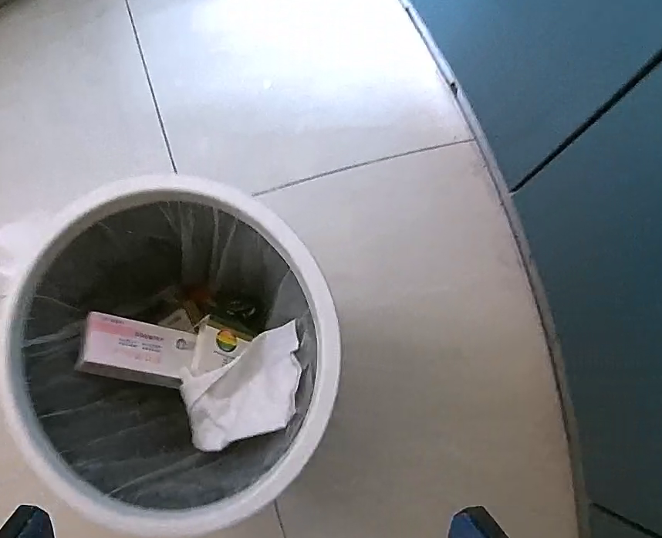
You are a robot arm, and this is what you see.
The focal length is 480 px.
### Is the white round trash bin located at column 14, row 383 nearer the camera than the pink-and-white box located at column 130, row 348 is?
Yes.

### is the camera less than 970 mm away from the small green-labelled box located at column 224, row 340
Yes.

### Distance of point column 156, row 444 from the lens? No need to be exact.
Depth: 367 mm.

### I'm trying to figure out if the white tissue located at column 249, row 390 or point column 236, row 316 is closer to the camera. Which?
The white tissue located at column 249, row 390 is the nearer one.

